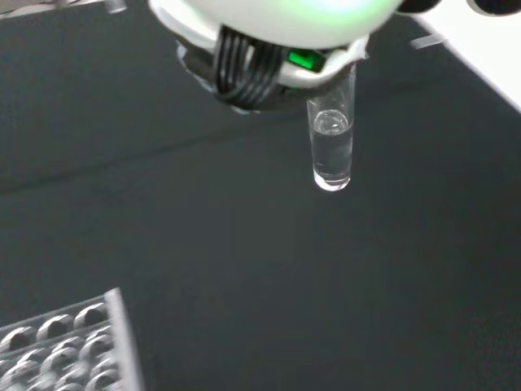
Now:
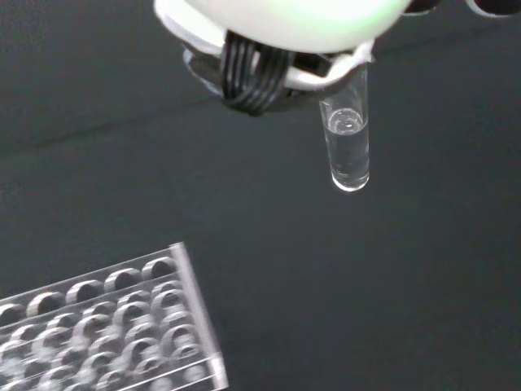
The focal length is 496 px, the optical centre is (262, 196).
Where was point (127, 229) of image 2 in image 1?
[67, 277]
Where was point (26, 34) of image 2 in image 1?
out of view
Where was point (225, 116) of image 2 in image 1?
[170, 167]
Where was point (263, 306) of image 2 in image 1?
[197, 351]
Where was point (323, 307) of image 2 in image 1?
[255, 350]
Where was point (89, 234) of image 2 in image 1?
[30, 282]
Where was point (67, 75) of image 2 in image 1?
[18, 128]
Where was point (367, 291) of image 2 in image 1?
[297, 333]
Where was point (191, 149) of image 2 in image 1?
[135, 199]
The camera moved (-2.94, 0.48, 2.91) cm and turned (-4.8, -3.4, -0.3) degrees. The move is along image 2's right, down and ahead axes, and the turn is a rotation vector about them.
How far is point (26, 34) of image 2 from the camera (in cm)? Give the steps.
In image 1: out of view, so can't triangulate
Depth by eye ≈ 57.1 cm
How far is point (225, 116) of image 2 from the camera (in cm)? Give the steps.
In image 1: (170, 167)
Lens distortion: small
With the camera's turn undone = (170, 167) rotated by (4.8, 3.4, 0.3) degrees = (200, 125)
Disparity in x = 200 - 225 = -25 px
Pixels from centre = 200 - 262 = -62 px
Depth = (focal length · move right - pixels from centre · move ahead) / disparity = (496 · (-2.94) - (-62) · 2.91) / (-25) = (-1458.24 - (-180.42)) / (-25) = -1277.82 / (-25) = 51.1 cm
